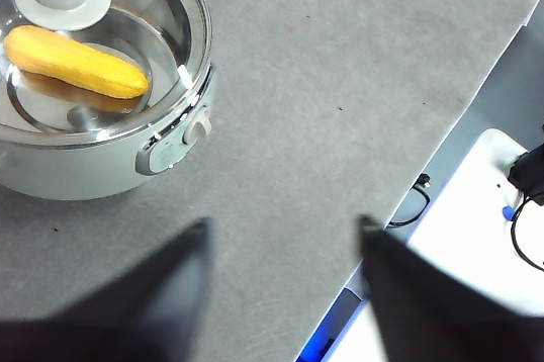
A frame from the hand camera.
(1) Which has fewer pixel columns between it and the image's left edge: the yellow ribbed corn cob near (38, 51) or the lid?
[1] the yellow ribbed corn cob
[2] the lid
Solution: 1
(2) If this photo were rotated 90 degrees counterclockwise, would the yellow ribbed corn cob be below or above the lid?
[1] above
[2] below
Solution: 2
